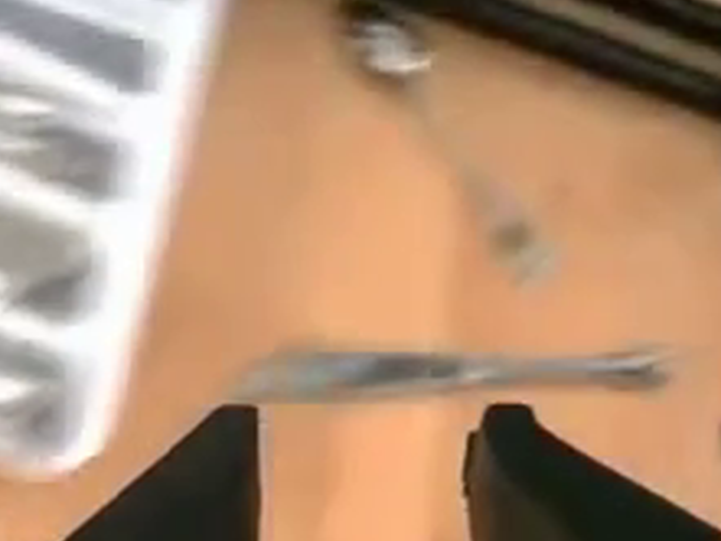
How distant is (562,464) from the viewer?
90 mm

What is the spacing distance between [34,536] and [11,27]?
226 mm

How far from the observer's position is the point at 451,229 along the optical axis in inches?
21.06

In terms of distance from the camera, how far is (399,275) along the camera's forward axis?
511mm

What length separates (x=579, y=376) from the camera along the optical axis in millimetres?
531

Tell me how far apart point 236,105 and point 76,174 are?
0.310 ft

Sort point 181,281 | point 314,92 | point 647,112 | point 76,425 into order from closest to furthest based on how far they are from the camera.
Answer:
1. point 76,425
2. point 181,281
3. point 314,92
4. point 647,112

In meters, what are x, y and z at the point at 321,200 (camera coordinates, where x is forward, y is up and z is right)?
(0.511, 0.034, -0.020)

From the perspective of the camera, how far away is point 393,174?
0.534m

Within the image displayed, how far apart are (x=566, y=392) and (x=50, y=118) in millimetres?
276

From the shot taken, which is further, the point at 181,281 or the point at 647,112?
the point at 647,112

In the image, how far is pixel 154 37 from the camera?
19.50 inches

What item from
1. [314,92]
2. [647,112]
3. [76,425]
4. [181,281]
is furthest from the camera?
[647,112]

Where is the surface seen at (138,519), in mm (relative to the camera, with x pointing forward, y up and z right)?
(75, -18, -16)

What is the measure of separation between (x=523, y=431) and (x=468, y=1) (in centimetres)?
51.1

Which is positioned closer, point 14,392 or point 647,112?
point 14,392

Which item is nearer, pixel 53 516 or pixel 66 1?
pixel 53 516

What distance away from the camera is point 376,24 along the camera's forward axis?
0.556m

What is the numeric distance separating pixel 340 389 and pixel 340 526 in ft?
0.199

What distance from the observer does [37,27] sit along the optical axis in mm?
475

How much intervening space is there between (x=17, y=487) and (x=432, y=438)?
185 mm

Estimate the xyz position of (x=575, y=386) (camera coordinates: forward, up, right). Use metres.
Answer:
(0.528, -0.057, 0.104)

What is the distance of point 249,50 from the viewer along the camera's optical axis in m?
0.528
